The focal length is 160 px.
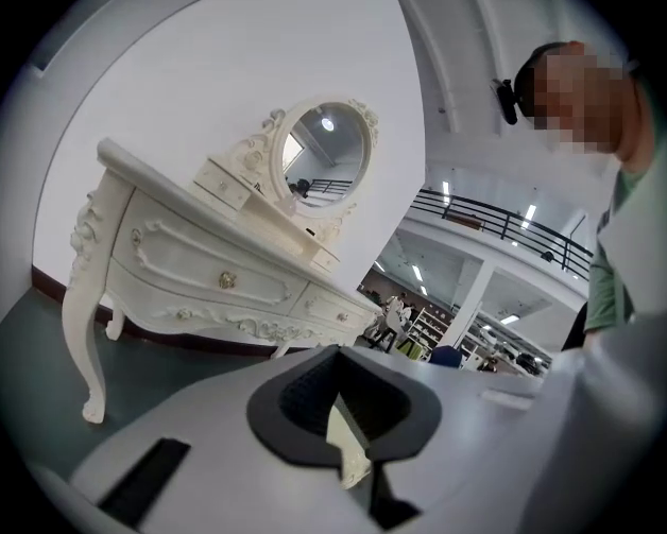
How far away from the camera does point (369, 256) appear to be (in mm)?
1252

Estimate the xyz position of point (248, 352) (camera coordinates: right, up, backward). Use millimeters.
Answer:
(-554, -558, -894)

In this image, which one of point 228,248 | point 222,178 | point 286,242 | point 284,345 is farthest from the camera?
point 284,345

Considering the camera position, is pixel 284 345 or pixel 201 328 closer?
pixel 201 328

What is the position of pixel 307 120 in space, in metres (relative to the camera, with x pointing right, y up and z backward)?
(-0.112, 0.638, -0.552)

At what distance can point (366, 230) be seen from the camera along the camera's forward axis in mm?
1093

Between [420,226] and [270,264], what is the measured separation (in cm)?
333.8

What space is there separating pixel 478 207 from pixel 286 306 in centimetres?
406.4

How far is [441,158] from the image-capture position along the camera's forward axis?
3.337 meters

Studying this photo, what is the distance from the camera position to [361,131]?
72.7 centimetres

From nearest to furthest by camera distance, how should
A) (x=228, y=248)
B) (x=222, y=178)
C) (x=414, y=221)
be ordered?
1. (x=228, y=248)
2. (x=222, y=178)
3. (x=414, y=221)

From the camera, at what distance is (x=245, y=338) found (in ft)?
2.790

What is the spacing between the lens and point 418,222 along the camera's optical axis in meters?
2.969

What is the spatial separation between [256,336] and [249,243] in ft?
0.807

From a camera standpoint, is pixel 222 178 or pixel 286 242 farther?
pixel 286 242

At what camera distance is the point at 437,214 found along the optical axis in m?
3.022

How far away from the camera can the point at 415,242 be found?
11.798 ft

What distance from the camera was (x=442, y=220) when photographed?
265.2 centimetres

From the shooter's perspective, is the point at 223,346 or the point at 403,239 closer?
the point at 223,346

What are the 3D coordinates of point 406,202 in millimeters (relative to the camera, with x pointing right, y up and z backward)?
(647, 580, -1306)

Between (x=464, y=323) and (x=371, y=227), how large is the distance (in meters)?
2.216

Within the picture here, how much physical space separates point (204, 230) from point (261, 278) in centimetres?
14.6

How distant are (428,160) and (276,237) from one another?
5.103 metres
